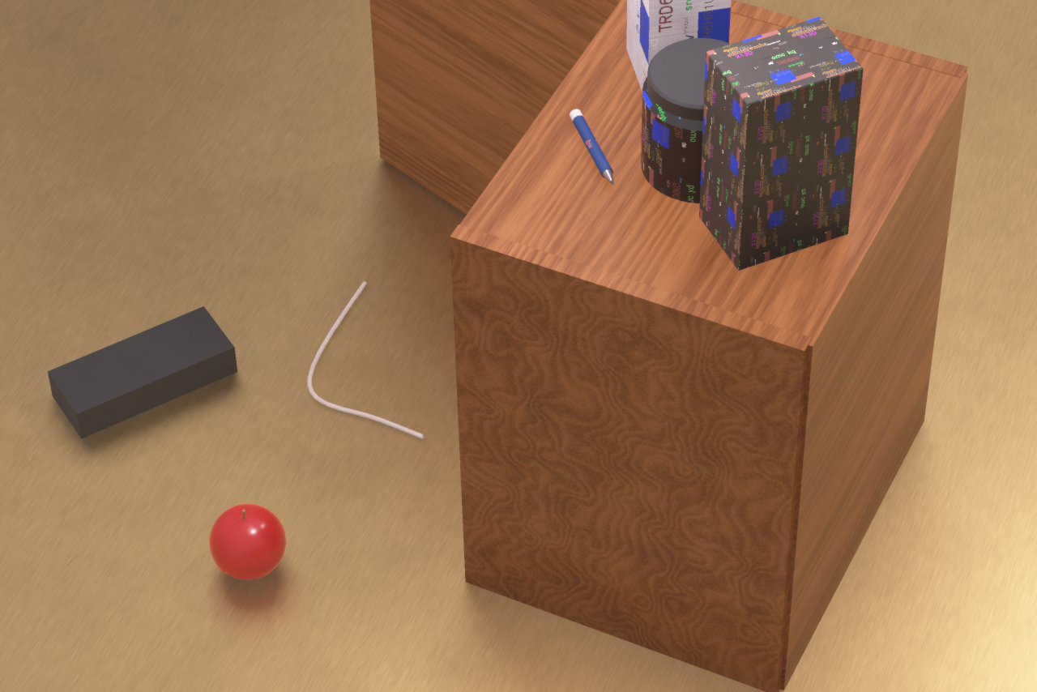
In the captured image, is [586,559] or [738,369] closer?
[738,369]

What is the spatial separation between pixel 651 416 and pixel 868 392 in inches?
8.29

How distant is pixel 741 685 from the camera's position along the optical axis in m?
2.344

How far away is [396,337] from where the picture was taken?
263.1cm

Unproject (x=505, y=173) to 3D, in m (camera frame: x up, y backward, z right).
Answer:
(0.132, -2.185, -0.010)

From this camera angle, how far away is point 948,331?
262.6 centimetres

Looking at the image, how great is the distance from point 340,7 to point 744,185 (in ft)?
3.333

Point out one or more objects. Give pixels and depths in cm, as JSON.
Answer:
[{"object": "box", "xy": [778, 142], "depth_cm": 203.0}, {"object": "pen", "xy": [591, 145], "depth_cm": 219.3}]

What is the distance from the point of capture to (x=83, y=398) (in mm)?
2539

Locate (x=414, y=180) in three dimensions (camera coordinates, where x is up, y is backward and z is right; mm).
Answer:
(162, -2782, -102)

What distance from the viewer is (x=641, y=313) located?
6.886 feet

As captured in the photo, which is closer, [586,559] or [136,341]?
[586,559]

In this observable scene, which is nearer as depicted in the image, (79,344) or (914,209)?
(914,209)

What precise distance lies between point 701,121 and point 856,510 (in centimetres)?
44.6

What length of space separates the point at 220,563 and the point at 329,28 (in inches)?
29.42

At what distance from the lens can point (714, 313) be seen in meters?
2.076

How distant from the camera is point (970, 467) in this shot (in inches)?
98.75

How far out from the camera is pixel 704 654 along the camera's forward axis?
2.343 m
